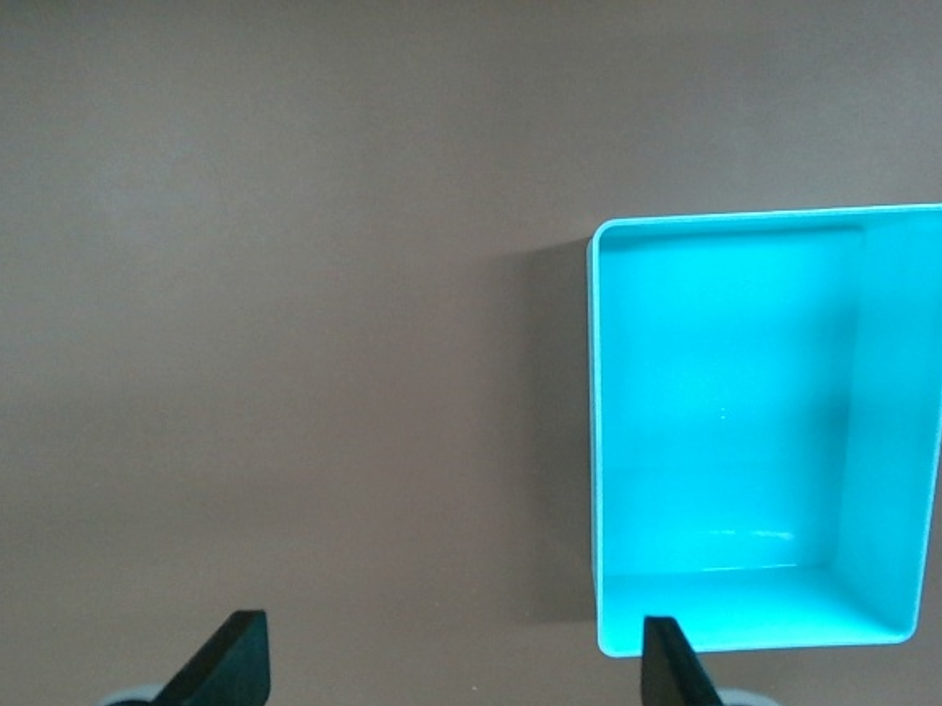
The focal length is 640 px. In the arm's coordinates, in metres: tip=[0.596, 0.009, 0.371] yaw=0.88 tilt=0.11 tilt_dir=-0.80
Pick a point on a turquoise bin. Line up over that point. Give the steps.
Turquoise bin: pixel (771, 349)
Spot straight below the gripper: (490, 370)
Gap right in the picture: about 0.232 m
Gap up in the picture: about 0.016 m
Picture right, in the arm's axes = (cos(yaw), sin(yaw)) = (cos(0.88), sin(0.88)) = (0.637, 0.771)
Picture up, in the arm's axes = (-sin(yaw), cos(yaw)) = (-0.771, 0.637)
Move = gap right * picture right + gap up * picture up = 0.232 * (0.637, 0.771) + 0.016 * (-0.771, 0.637) = (0.135, 0.189) m
Target = tip + move = (0.596, 0.009) + (0.135, 0.189) = (0.731, 0.198) m
Distance to move = sqrt(0.135^2 + 0.189^2) = 0.232 m
Lined up to begin with (within 0.02 m)? 0.232 >= 0.02, so no
